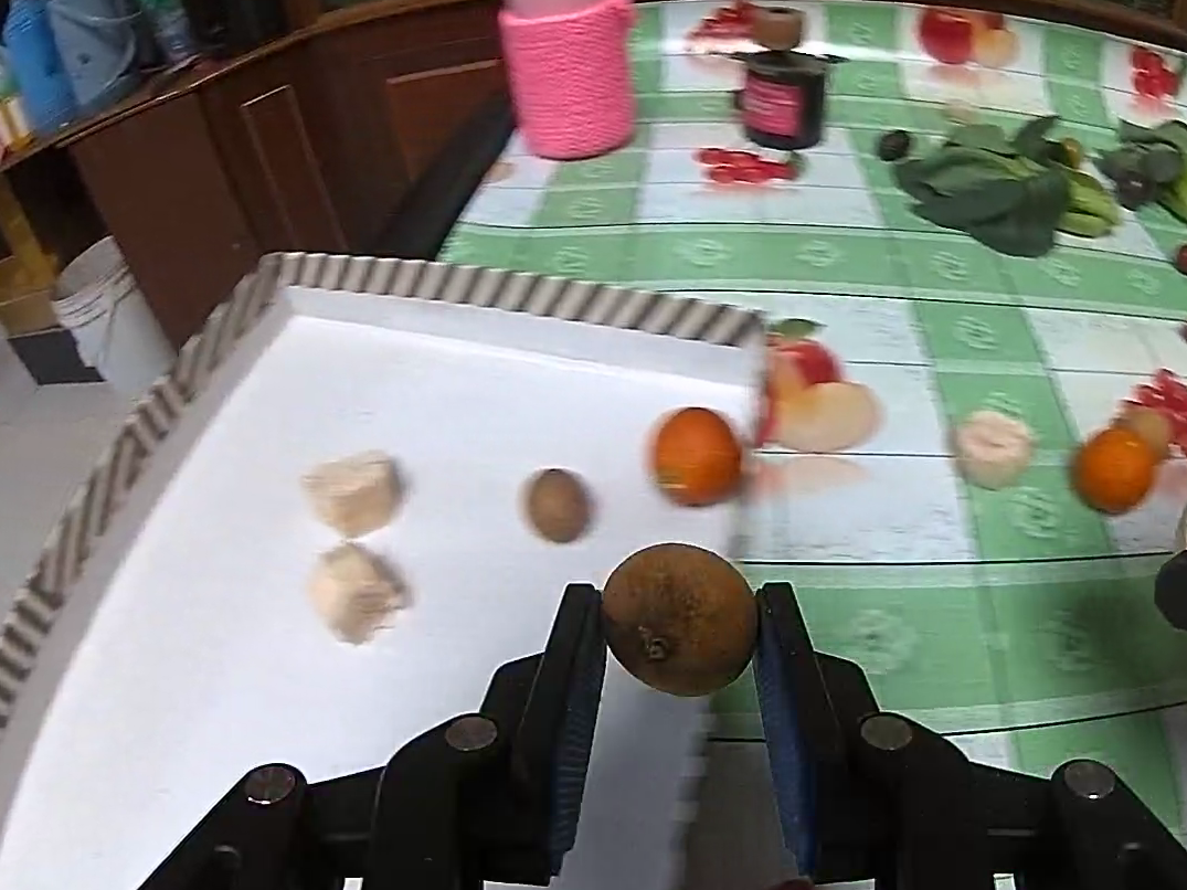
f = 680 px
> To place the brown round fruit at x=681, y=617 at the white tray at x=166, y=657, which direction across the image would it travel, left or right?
left
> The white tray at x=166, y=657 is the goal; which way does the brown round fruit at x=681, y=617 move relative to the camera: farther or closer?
farther
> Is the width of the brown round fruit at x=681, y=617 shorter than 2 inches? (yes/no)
yes
